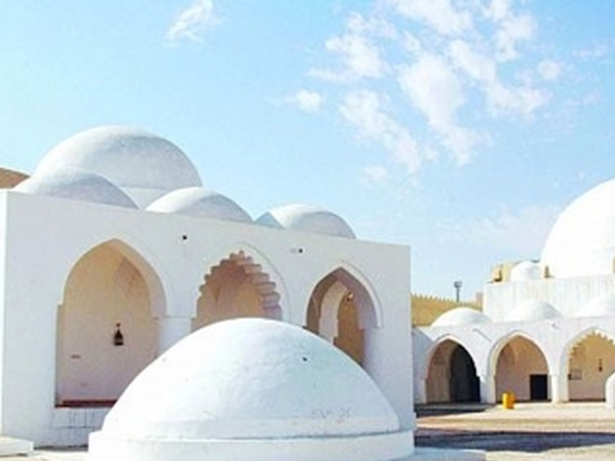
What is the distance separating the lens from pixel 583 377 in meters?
30.7

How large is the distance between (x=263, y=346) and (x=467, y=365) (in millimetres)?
25245

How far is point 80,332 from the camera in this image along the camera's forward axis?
1790 centimetres

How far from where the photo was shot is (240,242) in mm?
17022

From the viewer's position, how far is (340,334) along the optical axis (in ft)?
88.1

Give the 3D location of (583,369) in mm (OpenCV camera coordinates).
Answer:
(9360, 4720, 30729)

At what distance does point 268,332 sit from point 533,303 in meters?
21.4

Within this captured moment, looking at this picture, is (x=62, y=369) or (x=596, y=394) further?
(x=596, y=394)

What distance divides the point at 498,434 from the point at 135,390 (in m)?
7.47

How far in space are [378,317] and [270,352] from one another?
29.2 ft

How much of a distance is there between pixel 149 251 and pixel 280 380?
6006 millimetres

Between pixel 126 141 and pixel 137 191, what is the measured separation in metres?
1.27

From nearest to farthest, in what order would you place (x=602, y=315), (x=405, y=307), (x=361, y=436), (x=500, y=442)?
1. (x=361, y=436)
2. (x=500, y=442)
3. (x=405, y=307)
4. (x=602, y=315)

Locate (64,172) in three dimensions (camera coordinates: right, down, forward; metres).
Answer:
(-4.21, -1.00, 16.50)

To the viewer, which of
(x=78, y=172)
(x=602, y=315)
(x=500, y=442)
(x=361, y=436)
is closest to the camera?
(x=361, y=436)

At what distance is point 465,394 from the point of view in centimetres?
3478

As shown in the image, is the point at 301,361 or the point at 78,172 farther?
the point at 78,172

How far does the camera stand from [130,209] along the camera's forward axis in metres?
15.4

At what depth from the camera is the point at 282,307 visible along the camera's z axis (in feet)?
57.7

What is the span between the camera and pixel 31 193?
1523 cm

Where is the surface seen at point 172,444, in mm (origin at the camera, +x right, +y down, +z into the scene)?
(-1407, 2247, 9811)

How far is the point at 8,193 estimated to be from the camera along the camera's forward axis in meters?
14.2

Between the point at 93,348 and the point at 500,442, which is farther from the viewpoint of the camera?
the point at 93,348
